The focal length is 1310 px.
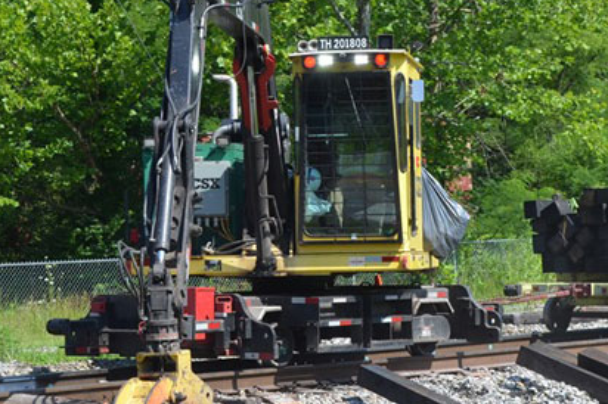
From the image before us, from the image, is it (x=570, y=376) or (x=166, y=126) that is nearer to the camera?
(x=166, y=126)

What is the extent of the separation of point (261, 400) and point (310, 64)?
3.83 m

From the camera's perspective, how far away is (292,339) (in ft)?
48.8

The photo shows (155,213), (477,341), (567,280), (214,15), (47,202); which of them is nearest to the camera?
(155,213)

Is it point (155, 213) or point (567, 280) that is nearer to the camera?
point (155, 213)

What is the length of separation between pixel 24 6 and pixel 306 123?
52.5 ft

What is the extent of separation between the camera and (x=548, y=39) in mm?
30573

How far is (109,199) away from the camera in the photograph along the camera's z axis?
33156 mm

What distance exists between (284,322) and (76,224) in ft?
66.8

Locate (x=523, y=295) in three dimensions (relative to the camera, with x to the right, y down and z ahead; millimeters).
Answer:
(3298, 1410, 19711)

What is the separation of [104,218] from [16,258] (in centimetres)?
350

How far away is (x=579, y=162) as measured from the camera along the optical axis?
35.2 metres

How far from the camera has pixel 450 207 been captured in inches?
630

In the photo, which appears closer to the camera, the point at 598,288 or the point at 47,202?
the point at 598,288

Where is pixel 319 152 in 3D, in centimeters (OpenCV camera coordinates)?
(17, -55, 1464)

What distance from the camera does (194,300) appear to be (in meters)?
12.8

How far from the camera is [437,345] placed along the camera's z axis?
17636mm

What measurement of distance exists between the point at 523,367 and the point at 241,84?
14.7ft

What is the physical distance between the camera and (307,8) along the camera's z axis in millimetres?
27712

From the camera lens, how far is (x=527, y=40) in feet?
100

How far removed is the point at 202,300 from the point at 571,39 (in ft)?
57.2

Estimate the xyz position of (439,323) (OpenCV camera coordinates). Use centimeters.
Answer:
(163, 147, 1581)

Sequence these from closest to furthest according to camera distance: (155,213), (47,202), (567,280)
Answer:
1. (155,213)
2. (567,280)
3. (47,202)
